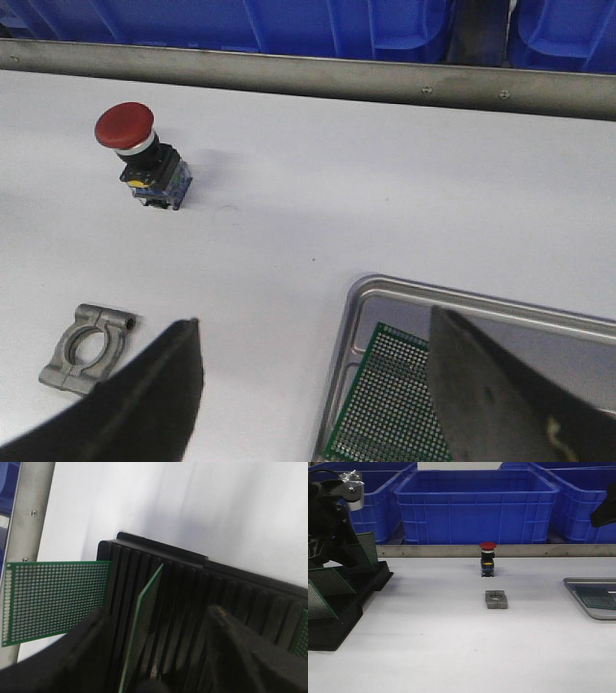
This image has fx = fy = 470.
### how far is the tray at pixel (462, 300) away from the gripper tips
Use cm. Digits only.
18.4

